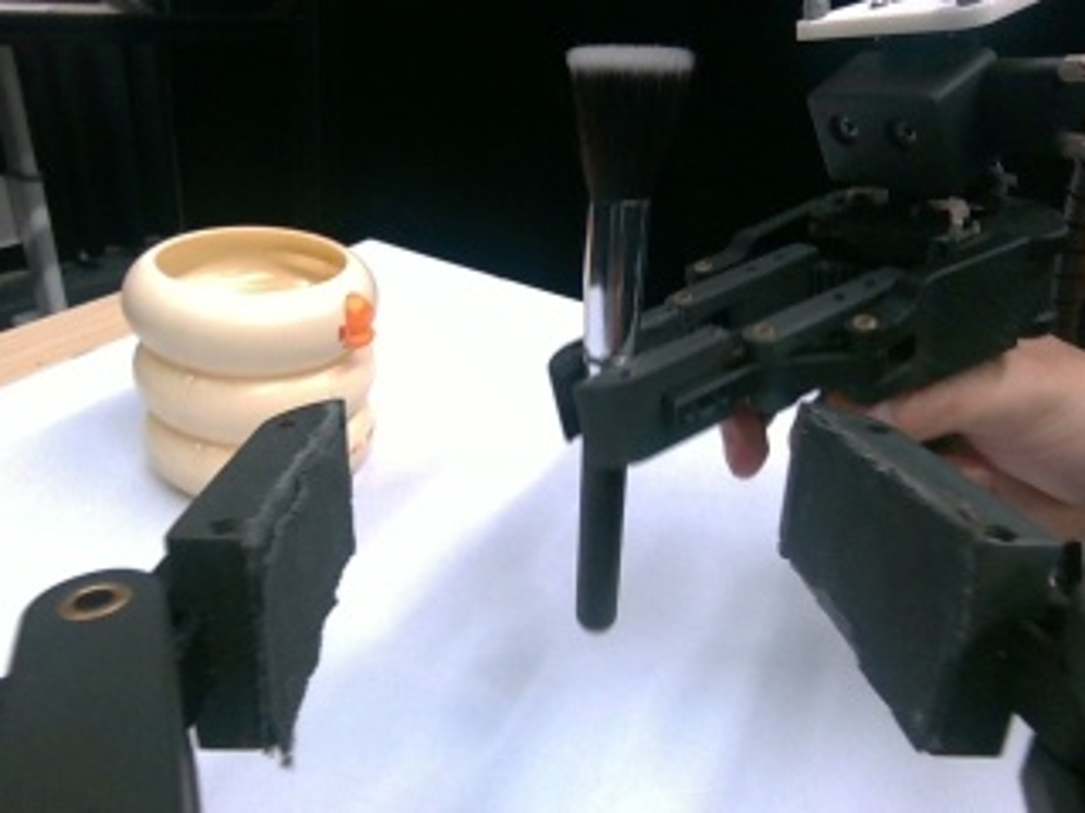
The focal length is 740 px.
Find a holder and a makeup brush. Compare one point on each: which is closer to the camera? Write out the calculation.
Holder: at (252, 347), depth ≈ 27.4 cm
Makeup brush: at (612, 269), depth ≈ 16.7 cm
Comparison: 16.7 < 27.4
Answer: makeup brush
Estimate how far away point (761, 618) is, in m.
0.301
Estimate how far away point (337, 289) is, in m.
0.293
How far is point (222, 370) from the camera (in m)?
0.281
